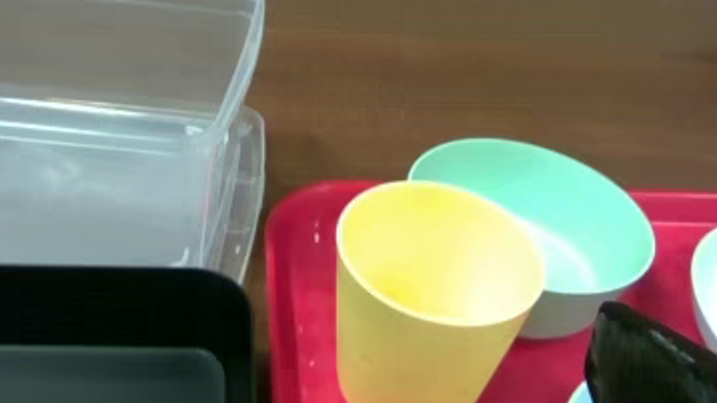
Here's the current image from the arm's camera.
[request] Please say which is farther from the gripper's fingertips: the black tray near (113, 347) or the bowl near (585, 221).
[reply] bowl
[request] In the camera view, which horizontal direction from the gripper is the cup near (439, 287) in?
[reply] right
[request] Advancing 9 inches: do the gripper fingertips stop short of the cup near (439, 287)?
[reply] no
[request] In this photo, which way must the bowl near (585, 221) travel vertically to reach the cup near (439, 287): up or down?
[reply] down
